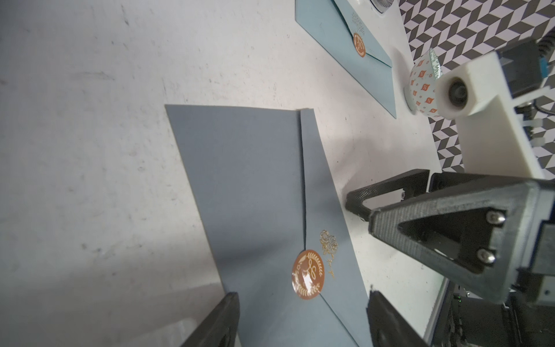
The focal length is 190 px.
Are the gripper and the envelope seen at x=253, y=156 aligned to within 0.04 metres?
no
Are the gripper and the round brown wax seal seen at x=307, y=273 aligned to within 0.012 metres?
no
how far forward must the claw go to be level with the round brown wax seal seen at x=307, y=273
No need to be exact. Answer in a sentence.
Only counting the approach direction, the round brown wax seal seen at x=307, y=273 is forward of the fingertip plane by 3 centimetres.
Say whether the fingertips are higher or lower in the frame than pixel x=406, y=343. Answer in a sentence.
The fingertips are higher in the frame.
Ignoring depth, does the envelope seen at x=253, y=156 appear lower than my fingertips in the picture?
No.
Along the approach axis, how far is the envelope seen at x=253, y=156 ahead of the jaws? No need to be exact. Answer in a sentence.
Along where the gripper points, the separation between its tips and the envelope seen at x=253, y=156 is 6 centimetres.
